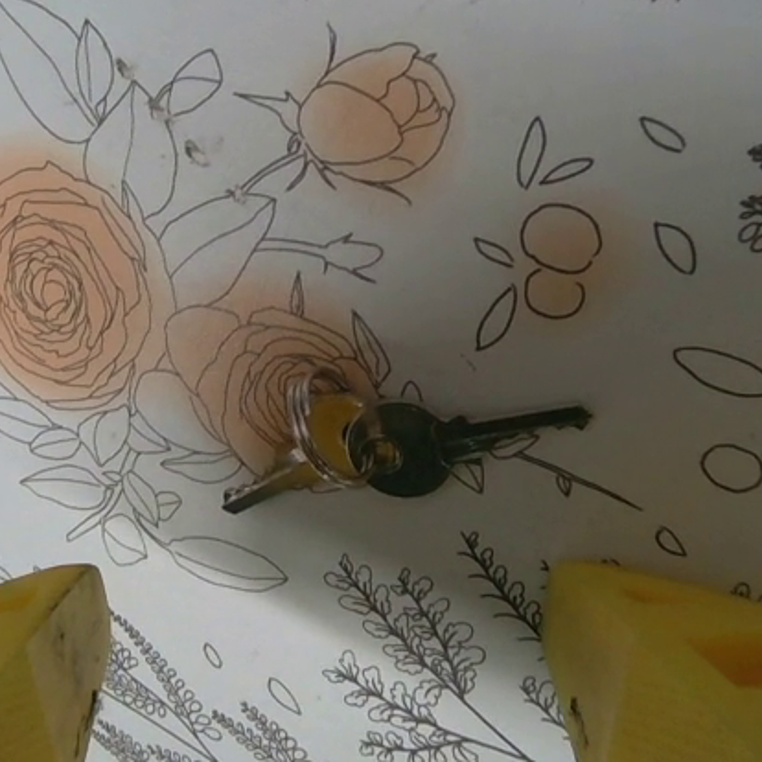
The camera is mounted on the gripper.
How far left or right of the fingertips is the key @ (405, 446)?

The sideways correction needed to align the end effector with the key @ (405, 446) is 1.0 centimeters to the right.

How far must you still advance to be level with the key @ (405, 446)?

Only counting the approach direction, the key @ (405, 446) is forward of the fingertip plane by 0.9 centimeters.

